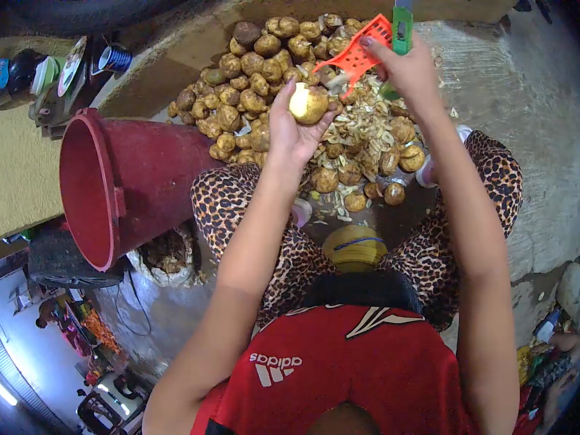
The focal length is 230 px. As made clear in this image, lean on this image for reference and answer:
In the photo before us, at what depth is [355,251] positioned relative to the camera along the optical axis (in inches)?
19.90

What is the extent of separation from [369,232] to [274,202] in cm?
51.1

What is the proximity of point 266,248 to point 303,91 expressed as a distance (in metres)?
0.223

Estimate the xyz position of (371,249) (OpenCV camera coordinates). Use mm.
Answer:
(194, 76, 508)

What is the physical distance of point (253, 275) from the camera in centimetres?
30.5

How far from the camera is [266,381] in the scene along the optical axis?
0.169 meters

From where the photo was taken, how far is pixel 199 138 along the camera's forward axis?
699 millimetres

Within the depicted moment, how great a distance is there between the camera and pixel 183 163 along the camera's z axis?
57.3 cm

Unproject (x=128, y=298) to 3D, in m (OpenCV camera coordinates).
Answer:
(-1.233, 0.629, 1.317)

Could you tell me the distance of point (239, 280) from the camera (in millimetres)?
298

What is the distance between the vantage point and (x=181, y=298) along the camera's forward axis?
111.3cm

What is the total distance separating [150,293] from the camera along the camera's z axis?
1.207m

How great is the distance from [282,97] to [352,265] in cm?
36.2

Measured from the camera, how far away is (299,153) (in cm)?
29.2

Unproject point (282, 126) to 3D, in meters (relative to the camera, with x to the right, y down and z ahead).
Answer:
(-0.009, -0.117, 0.273)

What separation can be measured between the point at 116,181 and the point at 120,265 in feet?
3.371
